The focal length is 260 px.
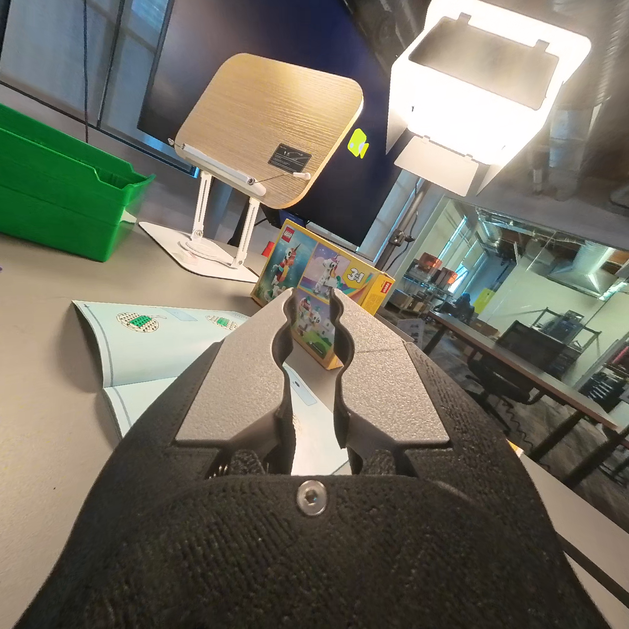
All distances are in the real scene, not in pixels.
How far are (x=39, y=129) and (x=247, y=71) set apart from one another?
1.153ft

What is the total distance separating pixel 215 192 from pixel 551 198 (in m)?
4.66

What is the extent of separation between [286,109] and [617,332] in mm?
6406

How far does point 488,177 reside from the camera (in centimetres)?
51.4

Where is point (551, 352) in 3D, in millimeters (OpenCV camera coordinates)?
(2184, 346, 2435)

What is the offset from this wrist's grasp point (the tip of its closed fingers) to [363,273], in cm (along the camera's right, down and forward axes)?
(5.9, -3.6, 16.4)

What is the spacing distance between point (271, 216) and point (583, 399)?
239.1 centimetres

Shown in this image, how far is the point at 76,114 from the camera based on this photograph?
6.219 feet

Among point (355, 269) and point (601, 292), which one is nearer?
point (355, 269)

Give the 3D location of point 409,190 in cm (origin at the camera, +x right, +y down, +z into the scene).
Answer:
(174.6, -226.9, 484.3)

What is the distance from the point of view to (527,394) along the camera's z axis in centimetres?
223.4

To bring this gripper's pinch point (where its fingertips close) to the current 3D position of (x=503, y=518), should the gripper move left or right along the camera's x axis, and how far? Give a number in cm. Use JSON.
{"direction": "right", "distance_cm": 3.6}

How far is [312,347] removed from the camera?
0.36 meters

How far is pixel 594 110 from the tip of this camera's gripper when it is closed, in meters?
3.54

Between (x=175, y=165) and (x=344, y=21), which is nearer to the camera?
(x=344, y=21)

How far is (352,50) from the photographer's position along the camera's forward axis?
138.8cm

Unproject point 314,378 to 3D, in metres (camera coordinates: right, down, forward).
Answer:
(0.000, 0.076, 0.310)

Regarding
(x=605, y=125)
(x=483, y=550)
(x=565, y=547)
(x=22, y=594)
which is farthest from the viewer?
(x=605, y=125)

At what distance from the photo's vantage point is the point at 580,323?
4.71 meters

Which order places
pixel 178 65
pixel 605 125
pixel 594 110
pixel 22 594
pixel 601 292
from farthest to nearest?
pixel 601 292 > pixel 605 125 > pixel 594 110 > pixel 178 65 > pixel 22 594

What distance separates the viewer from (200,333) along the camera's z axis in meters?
0.24

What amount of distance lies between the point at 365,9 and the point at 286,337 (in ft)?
6.10

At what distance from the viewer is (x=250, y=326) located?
10.4 cm

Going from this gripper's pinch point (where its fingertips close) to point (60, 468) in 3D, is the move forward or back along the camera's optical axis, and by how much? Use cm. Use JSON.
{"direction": "back", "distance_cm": 2.5}

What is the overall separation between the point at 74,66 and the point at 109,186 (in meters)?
2.57

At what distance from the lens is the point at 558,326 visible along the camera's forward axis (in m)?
4.79

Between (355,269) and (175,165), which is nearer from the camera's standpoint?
(355,269)
